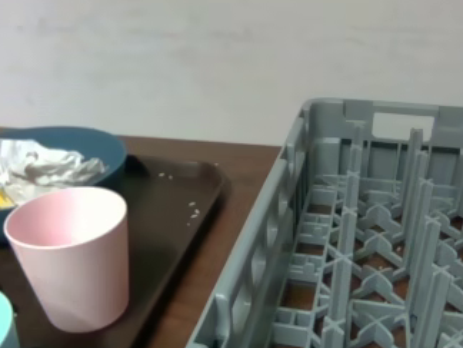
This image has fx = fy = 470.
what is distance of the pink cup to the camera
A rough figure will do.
I'd estimate 34 centimetres.

